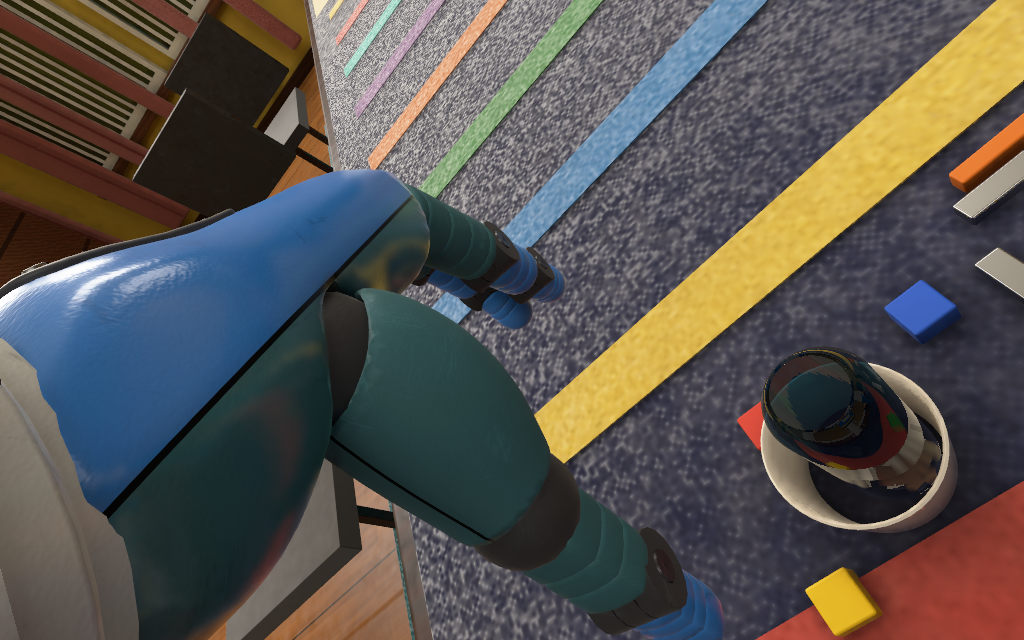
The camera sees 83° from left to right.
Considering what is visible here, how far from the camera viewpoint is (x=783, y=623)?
388 millimetres

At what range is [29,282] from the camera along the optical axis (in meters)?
0.067

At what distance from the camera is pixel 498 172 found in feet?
2.815

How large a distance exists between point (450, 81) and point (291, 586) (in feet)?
3.923

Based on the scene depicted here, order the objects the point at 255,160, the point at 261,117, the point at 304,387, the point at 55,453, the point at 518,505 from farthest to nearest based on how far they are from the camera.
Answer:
the point at 261,117 > the point at 255,160 > the point at 518,505 > the point at 304,387 > the point at 55,453

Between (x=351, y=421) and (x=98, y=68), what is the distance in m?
5.713

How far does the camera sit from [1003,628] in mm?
316

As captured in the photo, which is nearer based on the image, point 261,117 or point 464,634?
point 464,634

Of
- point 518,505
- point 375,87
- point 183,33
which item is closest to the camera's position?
point 518,505

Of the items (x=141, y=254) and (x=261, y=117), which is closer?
(x=141, y=254)

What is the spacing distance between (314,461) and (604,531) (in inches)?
2.35

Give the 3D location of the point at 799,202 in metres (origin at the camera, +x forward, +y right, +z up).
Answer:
(0.495, 0.247, 0.101)

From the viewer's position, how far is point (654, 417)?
0.520 meters

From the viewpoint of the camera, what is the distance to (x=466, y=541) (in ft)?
0.324

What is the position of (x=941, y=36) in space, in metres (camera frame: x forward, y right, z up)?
(0.467, 0.348, 0.230)

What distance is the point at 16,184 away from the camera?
4.998 metres

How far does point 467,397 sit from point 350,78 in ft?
5.472

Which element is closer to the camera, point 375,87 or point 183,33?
point 375,87

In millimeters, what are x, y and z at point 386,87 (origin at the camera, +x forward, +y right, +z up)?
(1333, -291, 538)

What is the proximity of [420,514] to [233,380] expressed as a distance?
4.3 centimetres

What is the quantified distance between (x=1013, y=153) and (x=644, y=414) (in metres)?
0.329

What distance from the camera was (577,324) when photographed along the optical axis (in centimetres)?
63.0

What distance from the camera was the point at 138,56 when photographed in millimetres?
4590
